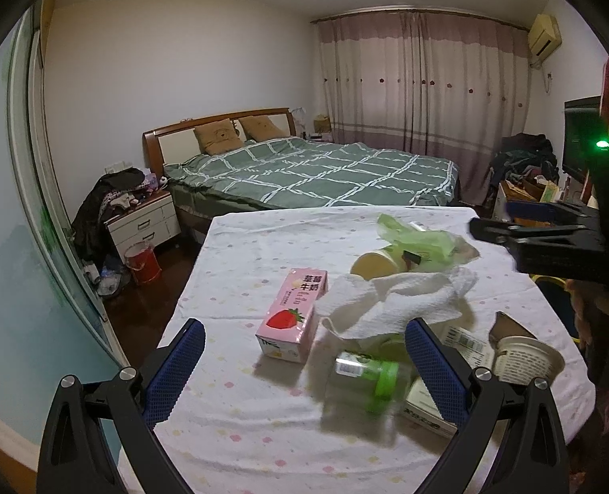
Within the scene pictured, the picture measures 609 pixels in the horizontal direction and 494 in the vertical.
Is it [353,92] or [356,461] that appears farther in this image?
[353,92]

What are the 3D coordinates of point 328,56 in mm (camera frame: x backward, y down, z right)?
(-2737, -2745, 350)

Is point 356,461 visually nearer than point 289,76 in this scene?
Yes

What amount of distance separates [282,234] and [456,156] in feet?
9.453

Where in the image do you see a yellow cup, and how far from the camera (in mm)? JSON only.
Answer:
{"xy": [373, 265], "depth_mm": 296}

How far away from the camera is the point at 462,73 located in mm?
1864

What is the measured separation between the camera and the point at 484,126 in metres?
2.016

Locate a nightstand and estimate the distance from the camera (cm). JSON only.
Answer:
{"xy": [143, 223], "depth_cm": 155.5}

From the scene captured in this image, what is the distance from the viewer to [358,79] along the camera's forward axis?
269.5 centimetres

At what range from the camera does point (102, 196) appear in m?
1.303

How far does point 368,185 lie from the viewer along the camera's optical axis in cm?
127.2

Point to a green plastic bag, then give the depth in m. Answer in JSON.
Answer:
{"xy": [419, 239], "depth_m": 0.277}

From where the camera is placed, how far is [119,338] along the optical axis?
1.091m

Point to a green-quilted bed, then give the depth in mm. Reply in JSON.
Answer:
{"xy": [324, 176], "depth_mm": 1490}

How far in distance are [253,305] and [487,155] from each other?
3.076m

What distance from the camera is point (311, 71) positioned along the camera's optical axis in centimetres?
298.1

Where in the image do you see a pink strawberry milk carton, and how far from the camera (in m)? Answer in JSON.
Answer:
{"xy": [291, 323], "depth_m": 0.243}

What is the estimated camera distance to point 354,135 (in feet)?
10.238

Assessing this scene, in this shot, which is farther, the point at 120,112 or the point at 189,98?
the point at 189,98

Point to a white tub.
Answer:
(527, 358)

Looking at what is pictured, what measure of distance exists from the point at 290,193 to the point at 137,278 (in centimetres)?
125.3

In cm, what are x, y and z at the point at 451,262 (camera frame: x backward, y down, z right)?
(-24.6, 1.7, 17.0)

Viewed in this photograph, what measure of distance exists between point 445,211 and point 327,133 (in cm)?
322.4
